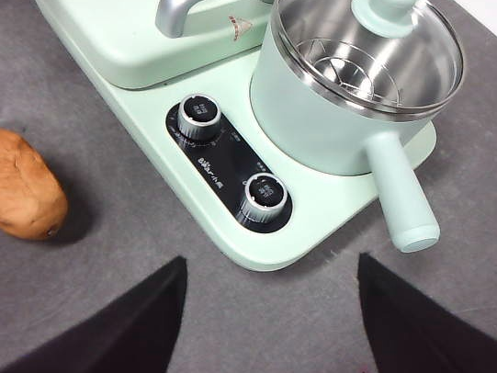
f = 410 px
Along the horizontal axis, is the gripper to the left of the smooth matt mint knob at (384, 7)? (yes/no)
Yes.
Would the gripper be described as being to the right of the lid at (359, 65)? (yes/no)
No.
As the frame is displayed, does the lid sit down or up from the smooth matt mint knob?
down
